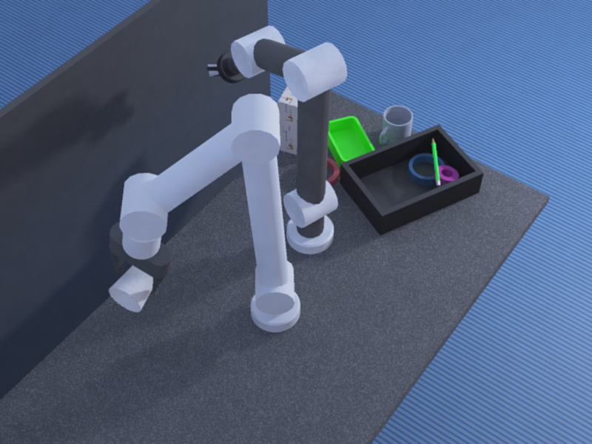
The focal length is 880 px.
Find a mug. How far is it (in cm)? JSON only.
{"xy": [396, 124], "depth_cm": 240.8}
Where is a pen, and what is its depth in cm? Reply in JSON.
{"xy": [436, 163], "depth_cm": 223.3}
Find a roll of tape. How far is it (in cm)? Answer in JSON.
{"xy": [418, 177], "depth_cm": 226.3}
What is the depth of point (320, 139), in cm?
186.7
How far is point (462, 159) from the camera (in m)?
2.251
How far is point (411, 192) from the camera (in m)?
2.261
